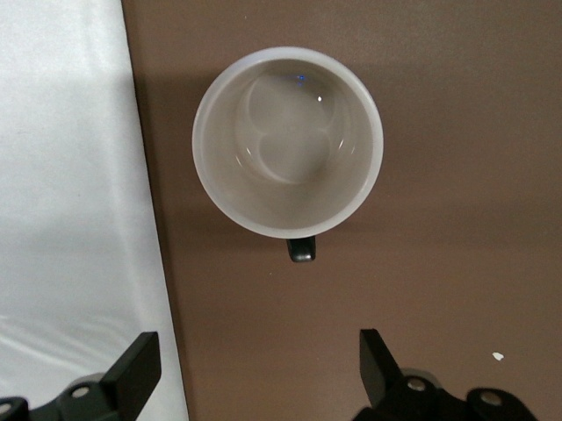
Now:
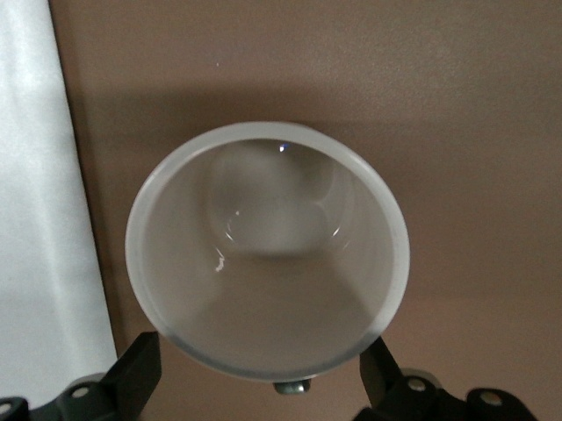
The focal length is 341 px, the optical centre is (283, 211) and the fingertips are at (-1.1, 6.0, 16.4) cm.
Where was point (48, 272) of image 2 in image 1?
[110, 189]
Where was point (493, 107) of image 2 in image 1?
[460, 51]
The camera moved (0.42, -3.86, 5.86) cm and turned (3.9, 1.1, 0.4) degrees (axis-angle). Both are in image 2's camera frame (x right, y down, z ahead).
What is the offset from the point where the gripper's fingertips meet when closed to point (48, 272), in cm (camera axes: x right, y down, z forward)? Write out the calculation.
Same point in image 1: (110, 189)
Lens distortion: small
Corrected for the turn = (110, 189) rotated by (-3.9, -1.1, -0.4) degrees = (102, 213)
Parallax in y = 213 − 272 = -59 px
Pixels from centre = 213 − 211 = 2 px
Depth = (focal length × move down − pixels from centre × move ahead) / parallax = (341 × (-3.86) − 2 × 5.86) / (-59) = (-1316.26 − 11.72) / (-59) = -1327.98 / (-59) = 22.5 cm
Right of the camera ≈ -15.7 cm
Down from the camera ≈ 4.0 cm
Offset = (right, down, depth) − fingertips = (-15.7, 4.0, 22.5) − (-1.1, 6.0, 16.4) = (-14.6, -2.0, 6.1) cm
Between the fingers? no
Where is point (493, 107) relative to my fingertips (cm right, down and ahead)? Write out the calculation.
Same point in image 1: (460, 51)
Lens distortion: small
Corrected for the turn = (460, 51) rotated by (-3.9, -1.1, -0.4) degrees = (446, 79)
Parallax in x = 446 − 493 = -47 px
Pixels from centre = 446 − 283 = 163 px
Depth = (focal length × move right − pixels from centre × move ahead) / parallax = (341 × 0.42 − 163 × 5.86) / (-47) = (143.22 − 955.18) / (-47) = -811.96 / (-47) = 17.3 cm
Right of the camera ≈ 10.8 cm
Down from the camera ≈ -5.4 cm
Offset = (right, down, depth) − fingertips = (10.8, -5.4, 17.3) − (-1.1, 6.0, 16.4) = (11.9, -11.4, 0.9) cm
Between the fingers? no
